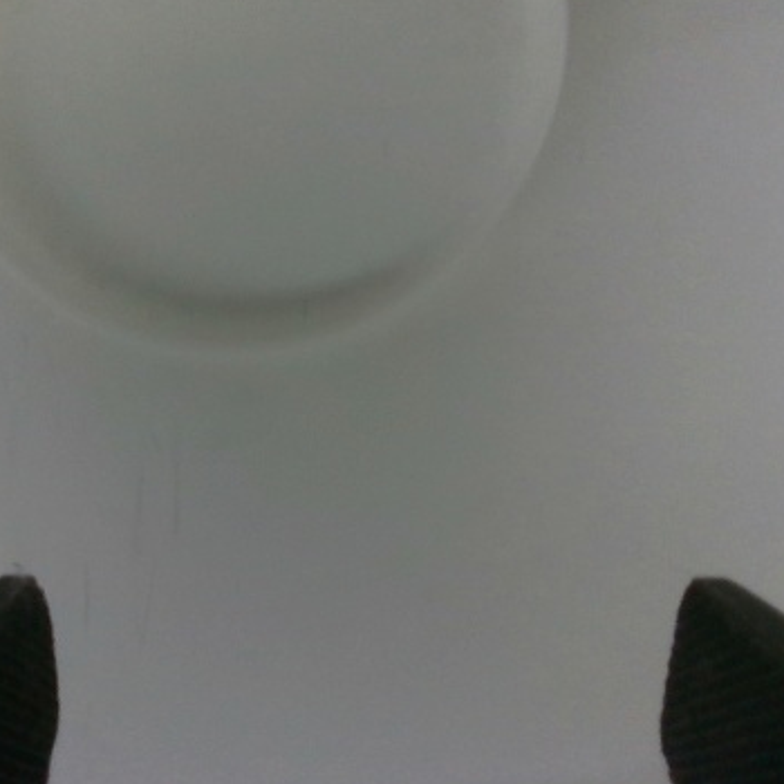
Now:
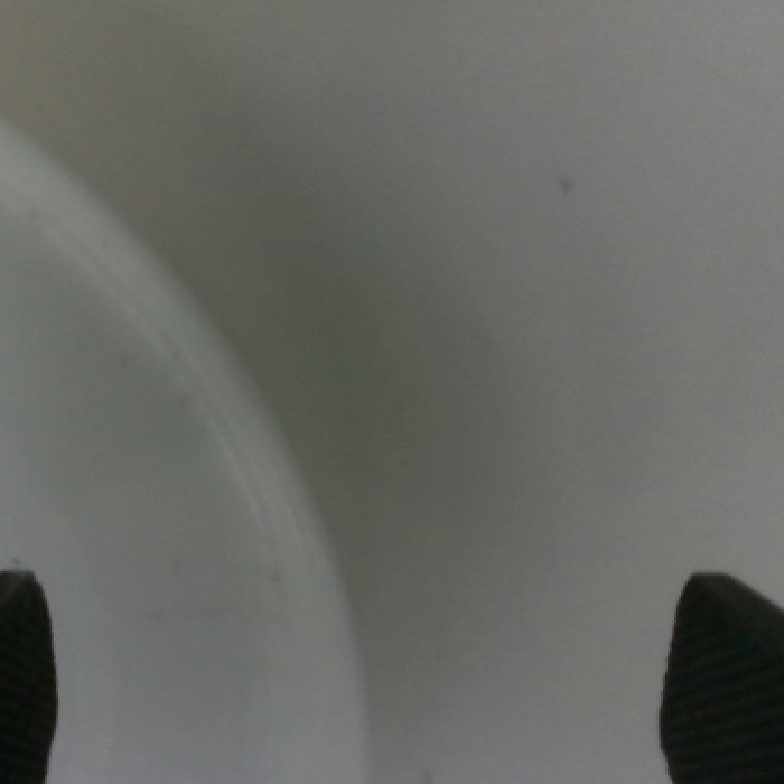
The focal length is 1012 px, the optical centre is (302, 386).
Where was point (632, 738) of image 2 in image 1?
[706, 179]
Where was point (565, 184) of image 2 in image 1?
out of view
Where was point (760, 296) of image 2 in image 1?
out of view
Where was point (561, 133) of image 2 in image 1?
out of view
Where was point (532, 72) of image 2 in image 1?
out of view
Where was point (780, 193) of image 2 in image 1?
out of view
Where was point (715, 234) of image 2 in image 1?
out of view
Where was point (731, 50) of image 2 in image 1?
out of view
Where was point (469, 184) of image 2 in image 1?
out of view
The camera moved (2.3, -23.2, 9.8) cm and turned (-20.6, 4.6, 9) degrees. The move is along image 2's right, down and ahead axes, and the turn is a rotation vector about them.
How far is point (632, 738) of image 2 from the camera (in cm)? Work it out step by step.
Same point in image 1: (706, 179)
Lens distortion: small
With the camera's turn undone = (706, 179) rotated by (20.6, -4.6, -9) degrees = (599, -303)
Shift in y = -303 - 738 = -1041 px
Pixels from centre = -303 - 386 = -689 px
Depth = (focal length * move down - pixels from centre * move ahead) / shift = (1012 * (-23.2) - (-689) * 9.8) / (-1041) = (-23478.4 - (-6752.2)) / (-1041) = -16726.2 / (-1041) = 16.1 cm
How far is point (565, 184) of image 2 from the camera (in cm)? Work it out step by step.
Same point in image 1: out of view, so can't triangulate
Depth by eye ≈ 14.4 cm
